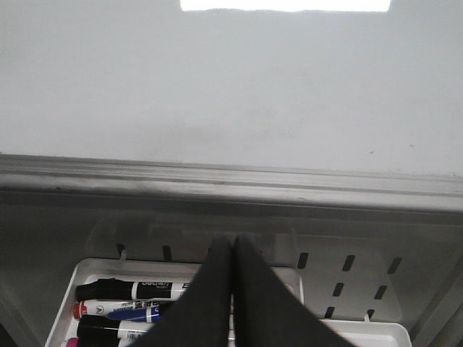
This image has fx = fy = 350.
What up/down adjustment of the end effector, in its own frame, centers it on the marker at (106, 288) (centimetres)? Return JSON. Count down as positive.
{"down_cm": 13.6}

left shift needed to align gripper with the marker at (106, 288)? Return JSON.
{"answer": true}

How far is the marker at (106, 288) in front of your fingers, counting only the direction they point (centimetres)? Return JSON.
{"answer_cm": 15.3}

